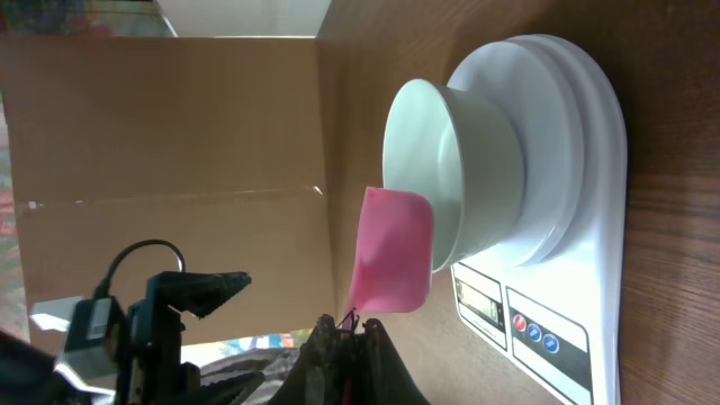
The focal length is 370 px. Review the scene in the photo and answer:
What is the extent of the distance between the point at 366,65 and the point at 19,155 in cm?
86.7

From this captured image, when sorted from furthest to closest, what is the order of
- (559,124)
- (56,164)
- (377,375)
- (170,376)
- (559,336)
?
(56,164) > (170,376) > (559,336) > (559,124) > (377,375)

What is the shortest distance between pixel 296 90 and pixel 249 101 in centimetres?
12.8

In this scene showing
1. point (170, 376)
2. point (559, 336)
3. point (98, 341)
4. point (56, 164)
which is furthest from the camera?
point (56, 164)

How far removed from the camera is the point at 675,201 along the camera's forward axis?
6.45 inches

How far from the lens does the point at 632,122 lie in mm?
179

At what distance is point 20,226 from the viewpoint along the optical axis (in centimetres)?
87.0

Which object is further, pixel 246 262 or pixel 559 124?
pixel 246 262

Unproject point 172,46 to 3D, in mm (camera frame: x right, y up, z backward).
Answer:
(-460, 388, -905)

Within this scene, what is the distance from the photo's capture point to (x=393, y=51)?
47.6 centimetres

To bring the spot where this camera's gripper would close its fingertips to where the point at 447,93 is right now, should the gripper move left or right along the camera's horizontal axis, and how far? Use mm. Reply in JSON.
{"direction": "right", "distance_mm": 48}

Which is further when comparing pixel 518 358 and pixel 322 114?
pixel 322 114

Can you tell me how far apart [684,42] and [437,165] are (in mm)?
157

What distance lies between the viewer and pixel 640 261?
0.181 metres

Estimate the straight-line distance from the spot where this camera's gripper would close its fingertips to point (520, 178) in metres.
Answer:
0.144

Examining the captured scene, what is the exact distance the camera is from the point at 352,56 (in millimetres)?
664

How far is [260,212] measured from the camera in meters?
0.980

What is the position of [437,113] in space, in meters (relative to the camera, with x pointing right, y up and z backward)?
(0.057, 0.063, -0.259)

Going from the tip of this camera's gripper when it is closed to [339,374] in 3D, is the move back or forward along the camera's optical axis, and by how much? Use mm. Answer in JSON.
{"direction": "back", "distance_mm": 28}

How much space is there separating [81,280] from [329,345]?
1.081 meters

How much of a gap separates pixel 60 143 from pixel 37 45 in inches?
8.99

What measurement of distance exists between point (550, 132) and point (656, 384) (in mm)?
135

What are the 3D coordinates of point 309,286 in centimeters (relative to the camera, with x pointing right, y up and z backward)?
(-13.3, -23.9, -103.5)

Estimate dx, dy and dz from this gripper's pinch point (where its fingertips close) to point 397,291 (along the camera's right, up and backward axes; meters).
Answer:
(0.012, 0.008, -0.012)

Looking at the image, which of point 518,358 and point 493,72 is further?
point 518,358

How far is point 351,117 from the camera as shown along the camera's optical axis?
2.325 ft

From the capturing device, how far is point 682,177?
0.160 m
